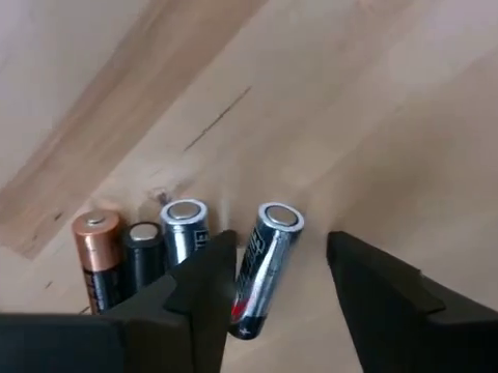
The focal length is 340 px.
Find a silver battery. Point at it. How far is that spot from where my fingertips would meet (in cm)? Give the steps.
Where the fingertips would meet: pixel (289, 248), depth ≈ 11.0 cm
Silver battery: pixel (264, 270), depth ≈ 9.9 cm
Ahead = object depth - fingertip depth = 9.9 - 11.0 = -1.1 cm
Right of the fingertips ≈ -0.8 cm
Down from the fingertips ≈ 0.5 cm
Distance = √(ahead² + right² + down²) = √((-1.1)² + (-0.8)² + 0.5²) = 1.4 cm
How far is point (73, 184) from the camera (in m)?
0.11
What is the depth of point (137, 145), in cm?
9.7
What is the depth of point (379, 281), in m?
0.07
